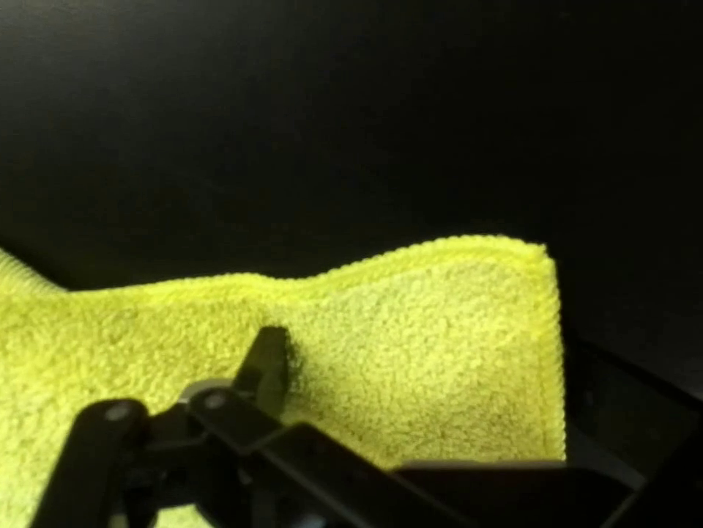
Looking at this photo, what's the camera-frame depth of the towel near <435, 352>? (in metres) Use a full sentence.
From where the picture was taken, the towel near <435, 352> is about 0.149 metres away.
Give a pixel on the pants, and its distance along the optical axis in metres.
I'd need a view that shows the pants, and this one doesn't.
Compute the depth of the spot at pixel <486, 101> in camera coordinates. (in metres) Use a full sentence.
The spot at pixel <486, 101> lies at roughly 0.138 metres from the camera.
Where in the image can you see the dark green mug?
I can't see the dark green mug here.
